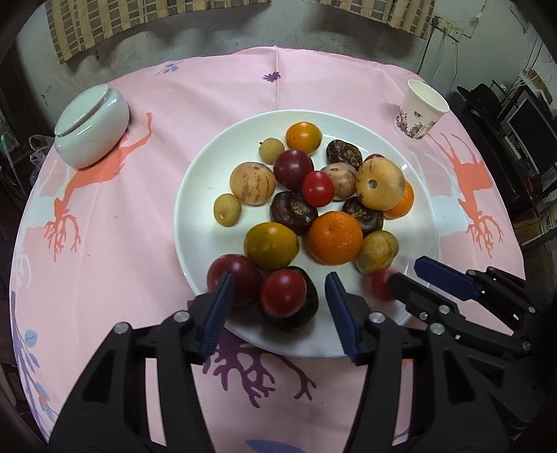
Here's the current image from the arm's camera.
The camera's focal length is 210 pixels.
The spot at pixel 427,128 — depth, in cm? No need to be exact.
Its depth is about 24 cm.
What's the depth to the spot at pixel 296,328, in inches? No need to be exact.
I'd estimate 6 in.
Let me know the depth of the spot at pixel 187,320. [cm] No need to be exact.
I'd say 7 cm.
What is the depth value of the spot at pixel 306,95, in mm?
I'd estimate 283 mm.
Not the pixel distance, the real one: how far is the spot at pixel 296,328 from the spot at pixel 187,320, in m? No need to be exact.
Roughly 0.09 m.
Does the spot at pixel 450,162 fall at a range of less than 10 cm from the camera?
No.
